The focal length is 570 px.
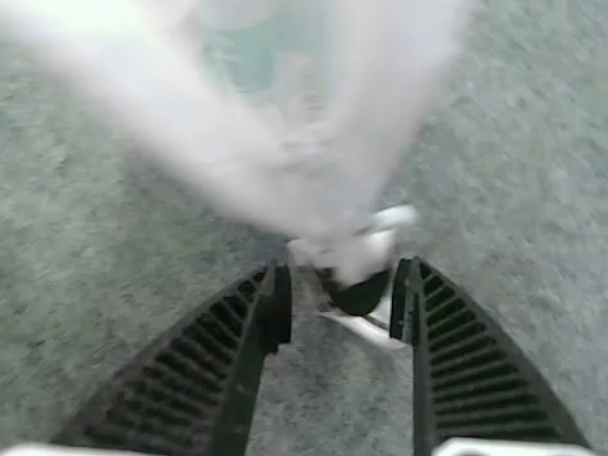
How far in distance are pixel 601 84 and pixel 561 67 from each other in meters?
0.021

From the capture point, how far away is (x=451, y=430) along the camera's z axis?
8.8cm

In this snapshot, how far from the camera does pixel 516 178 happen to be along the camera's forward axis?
0.258 metres

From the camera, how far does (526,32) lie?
0.912 ft

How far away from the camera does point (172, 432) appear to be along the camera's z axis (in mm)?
88

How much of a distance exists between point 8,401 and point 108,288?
51mm

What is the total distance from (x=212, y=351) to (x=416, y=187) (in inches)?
6.42

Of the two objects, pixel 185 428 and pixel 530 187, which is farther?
pixel 530 187

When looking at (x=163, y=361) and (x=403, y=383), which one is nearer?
(x=163, y=361)

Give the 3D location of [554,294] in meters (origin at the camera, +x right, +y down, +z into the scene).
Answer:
(0.108, 0.029, 0.245)

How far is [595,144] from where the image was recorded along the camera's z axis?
26.6 cm

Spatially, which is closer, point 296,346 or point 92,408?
point 92,408

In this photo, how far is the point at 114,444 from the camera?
86 mm

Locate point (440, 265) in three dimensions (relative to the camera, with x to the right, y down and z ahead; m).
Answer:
(0.058, 0.016, 0.245)

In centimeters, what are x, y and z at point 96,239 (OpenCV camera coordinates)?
(-8.3, 0.4, 23.4)

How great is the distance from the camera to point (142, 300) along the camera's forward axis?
0.230m

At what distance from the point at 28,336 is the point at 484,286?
18.2 centimetres

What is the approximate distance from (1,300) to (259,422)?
0.355ft

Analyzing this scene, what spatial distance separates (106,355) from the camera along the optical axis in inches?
8.81

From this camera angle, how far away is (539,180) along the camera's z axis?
10.17 inches

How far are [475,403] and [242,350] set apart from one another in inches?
1.68
